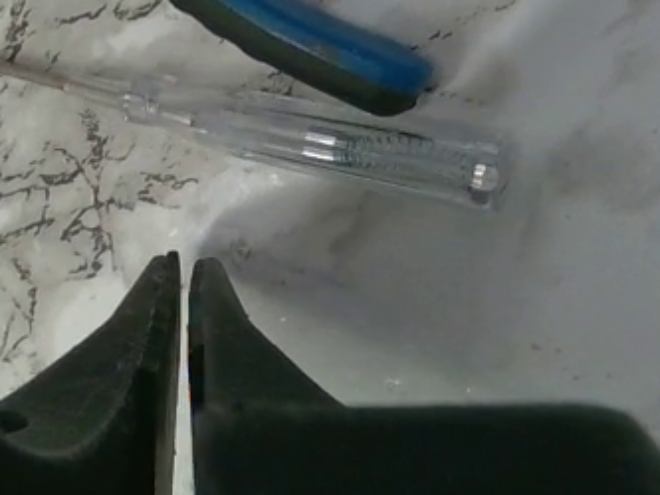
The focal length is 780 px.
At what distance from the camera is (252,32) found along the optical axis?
0.117 metres

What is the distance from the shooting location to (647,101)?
12.0 centimetres

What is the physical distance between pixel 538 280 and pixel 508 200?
0.046 ft

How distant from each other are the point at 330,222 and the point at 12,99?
0.247 feet

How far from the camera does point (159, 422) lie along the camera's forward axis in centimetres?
8.0

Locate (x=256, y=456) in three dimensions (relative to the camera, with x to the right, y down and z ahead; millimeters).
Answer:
(-3, 9, 33)

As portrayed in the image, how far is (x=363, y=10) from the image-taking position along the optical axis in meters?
0.129

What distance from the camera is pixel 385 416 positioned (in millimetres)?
35

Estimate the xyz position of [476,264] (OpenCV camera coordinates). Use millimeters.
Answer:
(24, 3, 137)

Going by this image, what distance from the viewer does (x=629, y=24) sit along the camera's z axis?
0.117 metres

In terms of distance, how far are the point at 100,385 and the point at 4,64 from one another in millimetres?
98

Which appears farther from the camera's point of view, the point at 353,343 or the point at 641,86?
the point at 353,343

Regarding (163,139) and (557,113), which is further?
(163,139)

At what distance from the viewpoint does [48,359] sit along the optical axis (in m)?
0.180

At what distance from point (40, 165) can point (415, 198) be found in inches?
3.23

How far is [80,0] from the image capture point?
146 mm

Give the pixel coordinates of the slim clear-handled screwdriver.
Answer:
(331, 145)

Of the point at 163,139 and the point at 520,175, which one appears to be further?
the point at 163,139
